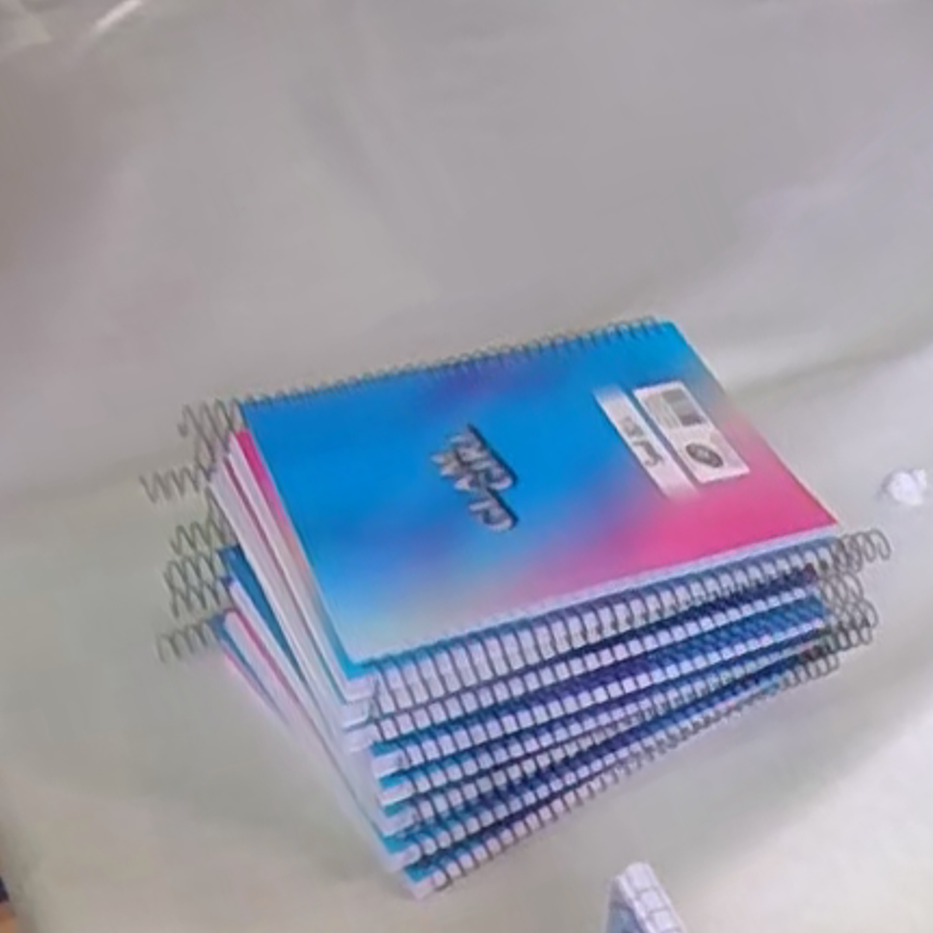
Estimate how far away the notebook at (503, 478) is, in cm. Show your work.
Opposite edges: (242, 409), (832, 524)
Real size ≈ 23.7 cm
Size in the image = √((832 − 242)² + (524 − 409)²) = 601 px
Focal length ≈ 1310 px
Depth = focal length × real size / size in the image = 1310 × 23.7 / 601 = 51.7 cm
